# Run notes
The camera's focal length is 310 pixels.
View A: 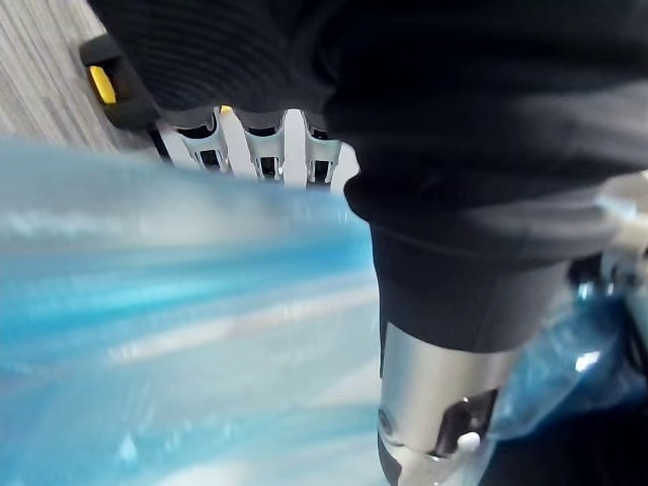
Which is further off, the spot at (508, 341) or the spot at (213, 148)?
My answer is the spot at (213, 148).
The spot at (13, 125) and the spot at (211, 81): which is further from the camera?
the spot at (13, 125)
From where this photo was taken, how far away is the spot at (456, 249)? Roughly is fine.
6 cm.
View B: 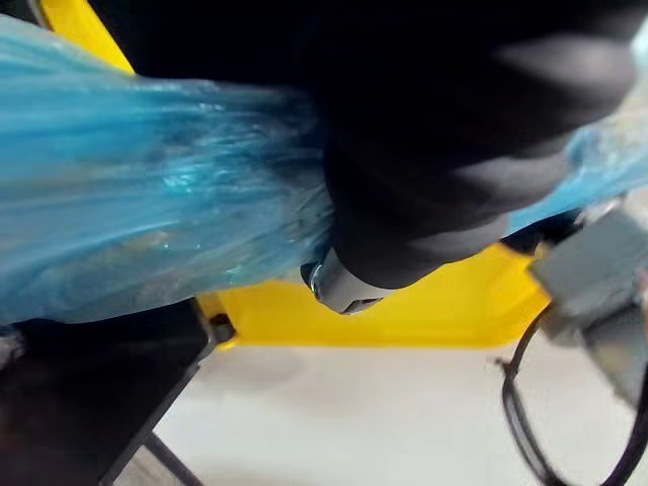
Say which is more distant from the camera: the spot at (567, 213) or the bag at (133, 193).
The spot at (567, 213) is more distant.
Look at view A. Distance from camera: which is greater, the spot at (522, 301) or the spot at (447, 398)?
The spot at (447, 398) is further away.
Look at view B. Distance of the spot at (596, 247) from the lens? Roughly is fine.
I'd say 17 cm.
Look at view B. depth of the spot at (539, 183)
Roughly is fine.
Estimated at 6 cm.
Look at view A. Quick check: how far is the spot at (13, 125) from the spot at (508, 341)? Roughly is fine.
Looks like 115 cm.
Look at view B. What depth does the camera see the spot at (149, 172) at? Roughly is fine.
That's 9 cm.
